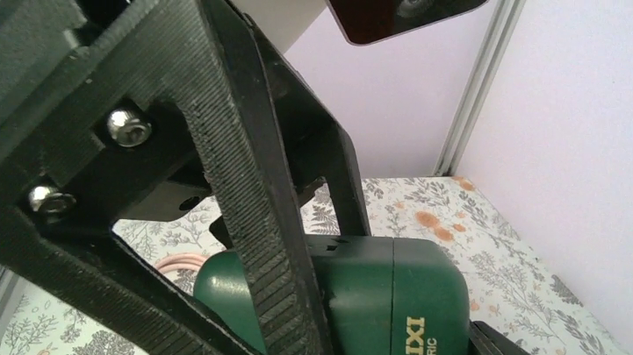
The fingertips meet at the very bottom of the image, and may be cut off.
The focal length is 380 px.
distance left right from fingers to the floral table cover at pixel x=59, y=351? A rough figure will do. Left 27 cm
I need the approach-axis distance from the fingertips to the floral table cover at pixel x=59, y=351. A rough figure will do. 20 cm
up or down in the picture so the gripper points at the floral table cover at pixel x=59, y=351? Down
